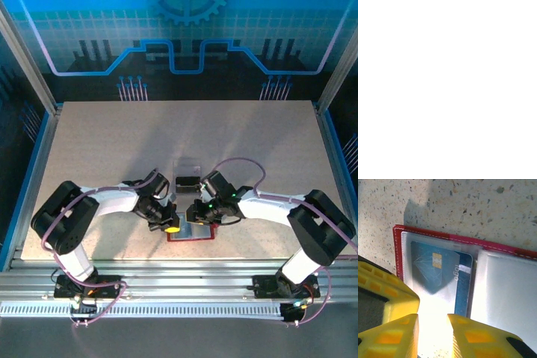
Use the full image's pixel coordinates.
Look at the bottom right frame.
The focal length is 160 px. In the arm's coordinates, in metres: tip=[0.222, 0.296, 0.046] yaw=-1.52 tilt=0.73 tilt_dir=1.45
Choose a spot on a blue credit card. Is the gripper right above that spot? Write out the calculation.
Blue credit card: pixel (439, 273)
Spot straight below the gripper: (461, 298)
Error right in the picture ≈ -0.020 m
Error up in the picture ≈ 0.014 m
Picture right, in the arm's axes = (cos(yaw), sin(yaw)) = (cos(-1.52), sin(-1.52)) = (0.051, -0.999)
Picture up, in the arm's axes = (-sin(yaw), cos(yaw)) = (0.999, 0.051)
Move = error right × picture right + error up × picture up = -0.020 × (0.051, -0.999) + 0.014 × (0.999, 0.051) = (0.013, 0.021) m
New position = tip + move = (0.222, 0.296) + (0.013, 0.021) = (0.235, 0.317) m
Length of the move = √(0.013² + 0.021²) = 0.025 m
Lined up (within 0.02 m)? 0.025 ≥ 0.02, so no
